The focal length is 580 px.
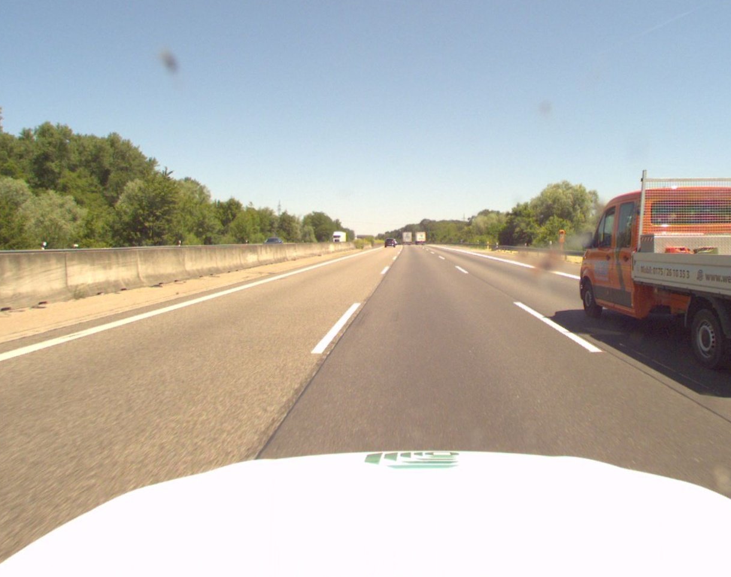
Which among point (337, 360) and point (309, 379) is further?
point (337, 360)

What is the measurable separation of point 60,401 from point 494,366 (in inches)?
176

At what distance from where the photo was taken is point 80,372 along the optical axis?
6952 millimetres

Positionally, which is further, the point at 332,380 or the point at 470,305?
the point at 470,305

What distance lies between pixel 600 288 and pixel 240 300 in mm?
8343

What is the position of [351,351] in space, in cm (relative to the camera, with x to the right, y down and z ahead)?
(-14, 80, 786)

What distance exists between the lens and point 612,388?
5715mm

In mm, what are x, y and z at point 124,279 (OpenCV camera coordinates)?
(-6880, -332, 17453)

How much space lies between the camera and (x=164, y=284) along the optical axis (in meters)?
19.1

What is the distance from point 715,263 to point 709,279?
8.2 inches

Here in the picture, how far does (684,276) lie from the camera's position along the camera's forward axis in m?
6.93

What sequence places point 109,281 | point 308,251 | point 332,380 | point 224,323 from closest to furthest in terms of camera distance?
point 332,380 < point 224,323 < point 109,281 < point 308,251

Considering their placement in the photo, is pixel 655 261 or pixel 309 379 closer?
pixel 309 379

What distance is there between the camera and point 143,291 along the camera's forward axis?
16.5m

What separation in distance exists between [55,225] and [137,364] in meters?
65.9

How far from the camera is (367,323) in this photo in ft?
33.7

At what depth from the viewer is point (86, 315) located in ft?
39.3

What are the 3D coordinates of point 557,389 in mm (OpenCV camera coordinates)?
(1951, 983, 5804)

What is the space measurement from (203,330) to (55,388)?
354cm

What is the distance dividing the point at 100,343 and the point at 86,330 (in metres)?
1.50

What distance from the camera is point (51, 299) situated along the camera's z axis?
14026 mm

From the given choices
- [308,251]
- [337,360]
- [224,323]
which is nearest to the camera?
[337,360]

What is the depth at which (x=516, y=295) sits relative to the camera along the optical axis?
47.6ft
